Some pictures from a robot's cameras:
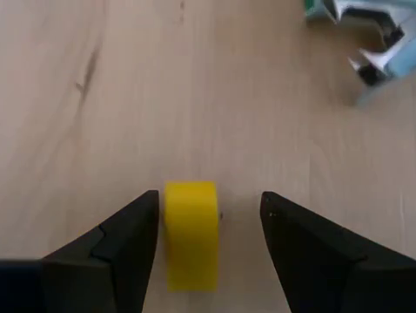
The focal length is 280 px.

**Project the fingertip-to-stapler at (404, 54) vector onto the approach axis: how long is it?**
Approx. 1.9 centimeters.

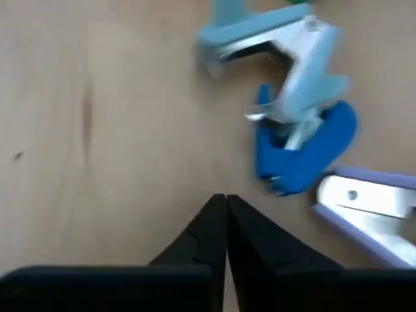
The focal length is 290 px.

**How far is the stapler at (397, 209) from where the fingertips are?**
It measures 5.6 centimeters.

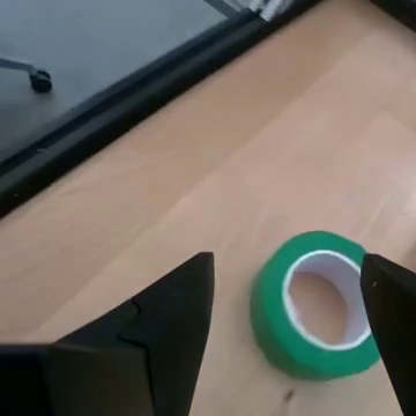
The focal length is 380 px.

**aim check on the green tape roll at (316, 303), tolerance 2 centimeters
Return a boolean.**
false

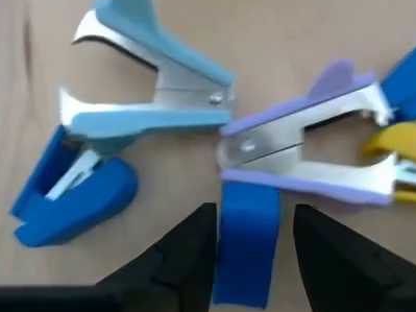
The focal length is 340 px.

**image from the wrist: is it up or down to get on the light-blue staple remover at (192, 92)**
Nudge it up.

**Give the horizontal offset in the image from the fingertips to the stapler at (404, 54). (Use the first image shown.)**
7.3 centimeters to the right.

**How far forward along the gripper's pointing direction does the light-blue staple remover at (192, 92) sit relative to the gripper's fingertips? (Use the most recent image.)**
Close to 1.7 centimeters.

